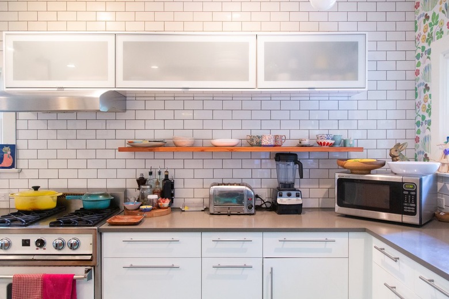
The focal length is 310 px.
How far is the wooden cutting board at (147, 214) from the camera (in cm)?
249.6
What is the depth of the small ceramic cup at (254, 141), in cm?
261.3
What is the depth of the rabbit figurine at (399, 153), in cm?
252.3
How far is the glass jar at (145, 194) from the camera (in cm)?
267.6
